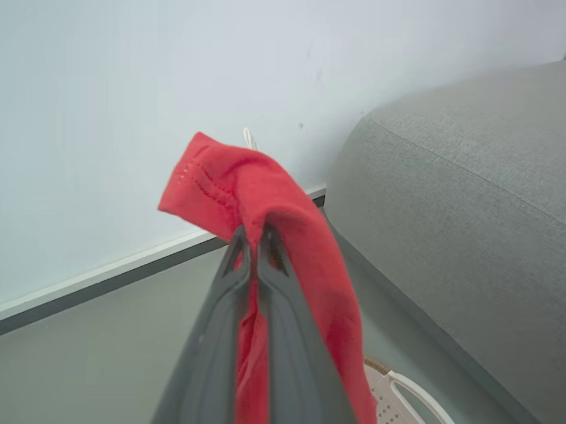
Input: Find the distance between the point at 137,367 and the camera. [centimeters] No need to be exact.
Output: 43 centimeters
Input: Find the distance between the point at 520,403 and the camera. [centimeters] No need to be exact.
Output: 37 centimeters
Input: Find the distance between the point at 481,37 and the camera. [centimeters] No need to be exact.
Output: 75 centimeters
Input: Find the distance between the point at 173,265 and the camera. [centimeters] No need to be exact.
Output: 60 centimeters
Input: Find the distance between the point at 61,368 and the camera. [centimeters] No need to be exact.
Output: 41 centimeters
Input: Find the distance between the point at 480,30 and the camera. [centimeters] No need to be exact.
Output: 73 centimeters
